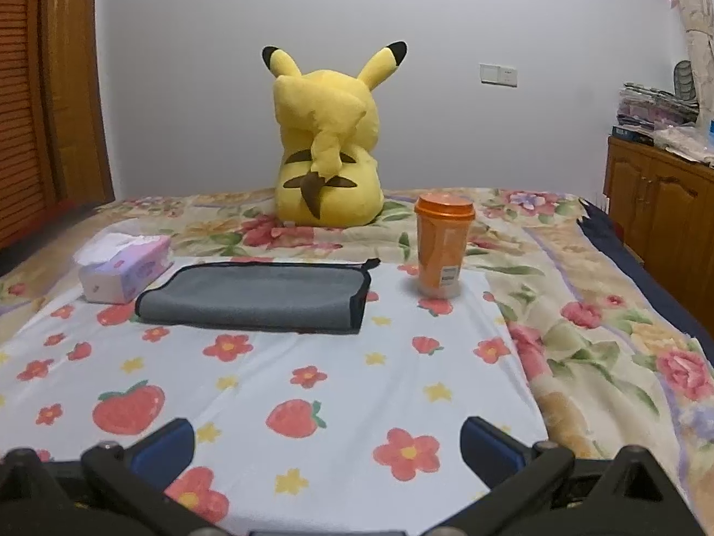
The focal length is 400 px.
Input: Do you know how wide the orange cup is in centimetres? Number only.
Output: 6.6
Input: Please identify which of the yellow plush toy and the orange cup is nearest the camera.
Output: orange cup
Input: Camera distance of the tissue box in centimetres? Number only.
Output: 53.1
